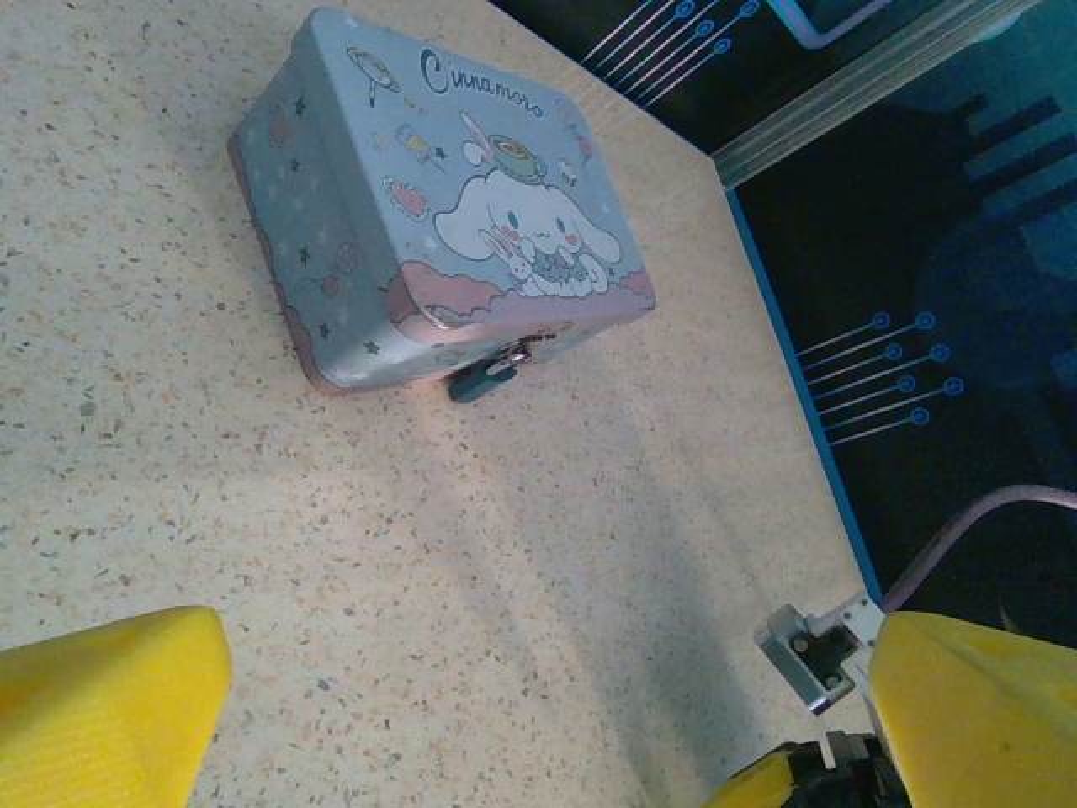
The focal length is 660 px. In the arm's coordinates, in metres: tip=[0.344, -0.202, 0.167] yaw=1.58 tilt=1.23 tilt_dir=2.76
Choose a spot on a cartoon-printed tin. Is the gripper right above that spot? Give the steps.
Cartoon-printed tin: at (443, 228)
Where the gripper would land: (148, 729)
Error right in the image ≈ 0.023 m
Error up in the image ≈ 0.163 m
Image right, in the arm's axes = (cos(yaw), sin(yaw)) = (cos(1.58), sin(1.58)) = (-0.009, 1.000)
Image up, in the arm's axes = (-sin(yaw), cos(yaw)) = (-1.000, -0.009)
Move = error right × image right + error up × image up = 0.023 × (-0.009, 1.000) + 0.163 × (-1.000, -0.009) = (-0.163, 0.022) m
New position = tip + move = (0.344, -0.202) + (-0.163, 0.022) = (0.181, -0.180) m
Length of the move = √((-0.163)² + 0.022²) = 0.164 m
Lined up (within 0.02 m)? 0.164 ≥ 0.02, so no
